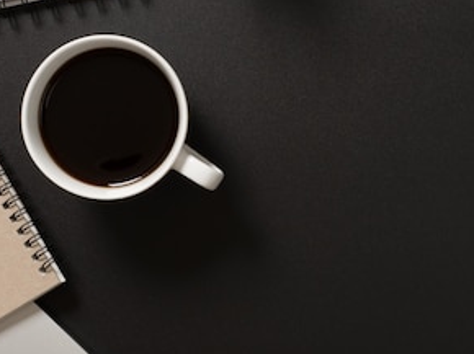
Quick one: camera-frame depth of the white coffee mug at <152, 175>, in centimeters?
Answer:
81 cm
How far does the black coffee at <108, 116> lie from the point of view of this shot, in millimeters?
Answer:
830 mm
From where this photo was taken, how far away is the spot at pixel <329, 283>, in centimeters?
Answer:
87 cm
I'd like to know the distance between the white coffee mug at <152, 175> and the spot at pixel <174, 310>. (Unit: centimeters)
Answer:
10 cm
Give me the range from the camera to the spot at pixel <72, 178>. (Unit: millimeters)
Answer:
818 mm
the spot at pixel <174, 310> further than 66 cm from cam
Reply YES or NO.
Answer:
YES
